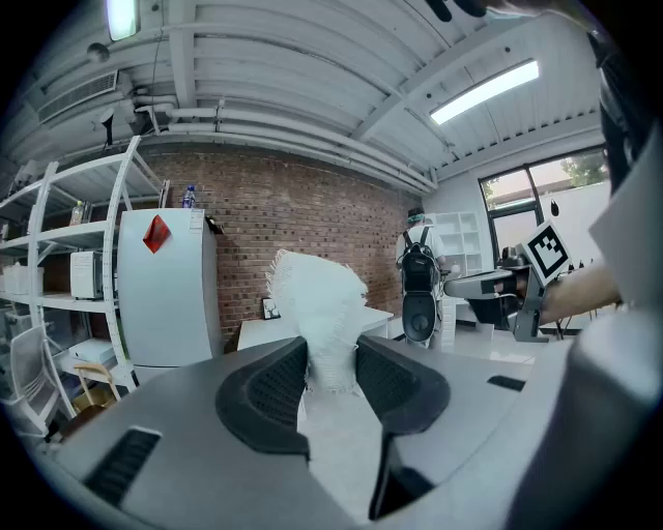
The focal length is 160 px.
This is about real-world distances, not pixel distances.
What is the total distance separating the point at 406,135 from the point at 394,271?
2.01 m

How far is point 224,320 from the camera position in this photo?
3.828 feet

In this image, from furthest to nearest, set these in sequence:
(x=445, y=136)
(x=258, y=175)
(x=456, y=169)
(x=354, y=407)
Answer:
(x=456, y=169)
(x=445, y=136)
(x=258, y=175)
(x=354, y=407)

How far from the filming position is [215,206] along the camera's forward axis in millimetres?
1179

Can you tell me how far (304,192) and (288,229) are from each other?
0.47 m

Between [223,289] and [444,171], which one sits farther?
[444,171]

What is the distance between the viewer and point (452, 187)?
91.72 inches

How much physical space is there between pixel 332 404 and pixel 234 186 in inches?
85.57

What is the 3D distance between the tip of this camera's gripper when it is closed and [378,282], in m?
2.08

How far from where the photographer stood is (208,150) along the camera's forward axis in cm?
112.0

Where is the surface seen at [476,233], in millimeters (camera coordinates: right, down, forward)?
(2273, -470, 1930)

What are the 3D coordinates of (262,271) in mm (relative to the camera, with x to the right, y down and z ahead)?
(-637, 79, 1368)

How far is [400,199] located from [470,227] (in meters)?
1.27

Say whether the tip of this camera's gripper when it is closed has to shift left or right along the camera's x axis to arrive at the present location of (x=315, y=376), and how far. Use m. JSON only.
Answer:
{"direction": "left", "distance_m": 0.020}

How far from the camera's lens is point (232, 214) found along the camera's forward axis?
125.3 cm

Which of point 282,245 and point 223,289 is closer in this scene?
point 223,289

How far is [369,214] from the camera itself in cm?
207.9

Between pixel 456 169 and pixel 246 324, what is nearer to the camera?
pixel 246 324

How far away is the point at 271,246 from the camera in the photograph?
1425 millimetres

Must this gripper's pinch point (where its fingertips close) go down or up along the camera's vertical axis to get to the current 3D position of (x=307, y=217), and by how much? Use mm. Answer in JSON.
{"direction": "up", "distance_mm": 538}

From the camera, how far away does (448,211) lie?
8.092 ft

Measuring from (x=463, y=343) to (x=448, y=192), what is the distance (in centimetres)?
260.6

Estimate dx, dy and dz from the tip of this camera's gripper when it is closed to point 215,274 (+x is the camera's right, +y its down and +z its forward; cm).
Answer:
(-94.2, 4.1, 98.2)

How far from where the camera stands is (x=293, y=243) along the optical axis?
1.53 metres

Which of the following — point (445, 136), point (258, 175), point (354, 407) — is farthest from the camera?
point (445, 136)

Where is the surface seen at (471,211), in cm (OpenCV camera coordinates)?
(225.0, -83.0, 195.1)

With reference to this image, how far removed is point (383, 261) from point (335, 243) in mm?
826
